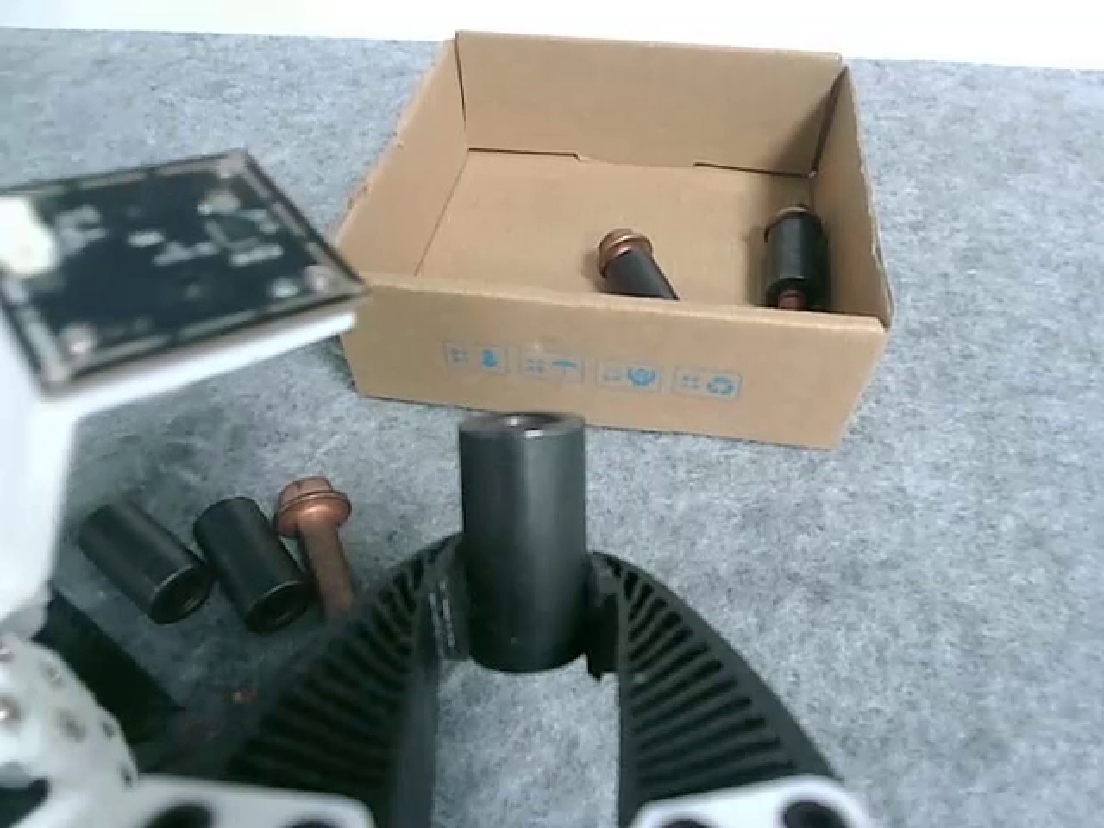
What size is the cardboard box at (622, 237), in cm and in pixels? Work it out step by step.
True span ≈ 15.6 cm
Opposite edges: (344, 221), (878, 253)
Span in the image = √((878 − 344)² + (253 − 221)²) = 535 px
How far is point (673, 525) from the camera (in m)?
0.22
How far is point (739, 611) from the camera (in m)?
0.20
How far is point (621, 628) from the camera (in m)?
0.11
